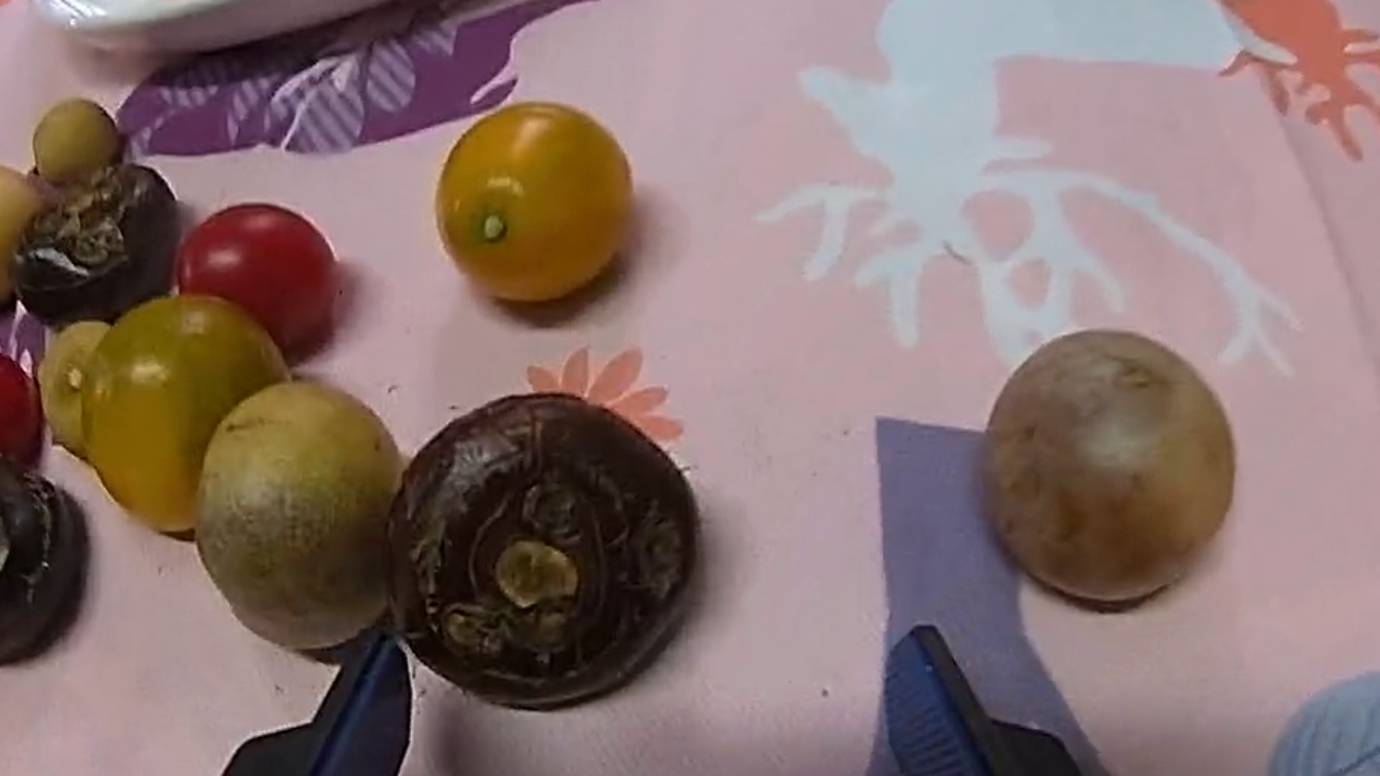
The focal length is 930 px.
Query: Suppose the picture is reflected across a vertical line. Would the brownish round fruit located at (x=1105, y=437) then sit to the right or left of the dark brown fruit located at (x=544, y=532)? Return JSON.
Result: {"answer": "left"}
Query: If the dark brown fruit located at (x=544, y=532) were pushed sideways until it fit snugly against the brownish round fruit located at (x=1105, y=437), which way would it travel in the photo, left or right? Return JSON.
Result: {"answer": "right"}
